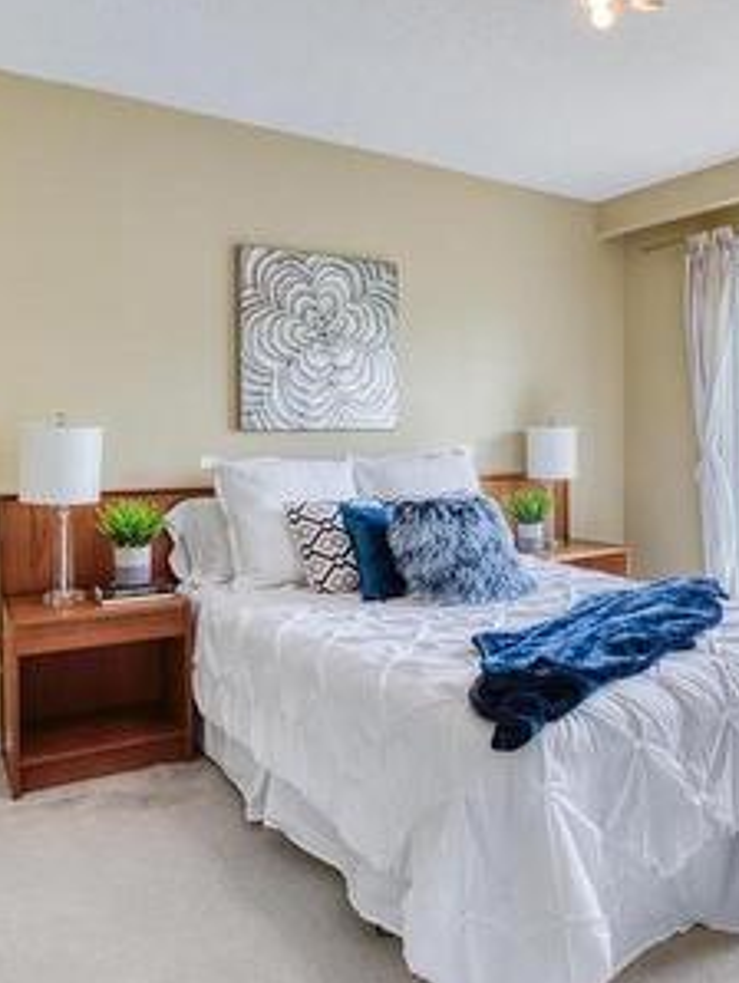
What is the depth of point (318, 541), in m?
2.971
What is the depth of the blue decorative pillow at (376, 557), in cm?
285.0
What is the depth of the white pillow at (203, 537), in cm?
321.3
